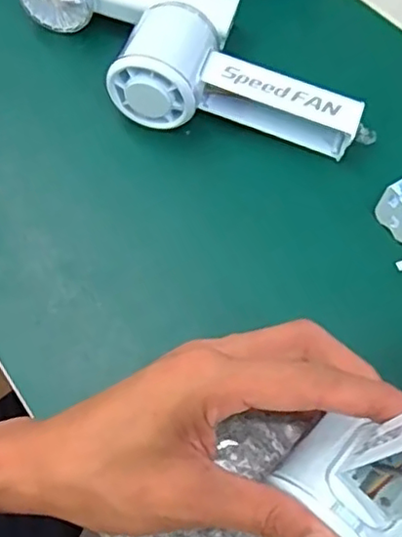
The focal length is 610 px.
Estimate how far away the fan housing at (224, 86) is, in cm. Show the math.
Opposite edges: (127, 41), (339, 160)
True size ≈ 15.3 cm
Size in the image = sqrt((339 - 127)^2 + (160 - 41)^2) = 243 px
Depth = focal length * true size / size in the image = 610 * 15.3 / 243 = 38.4 cm
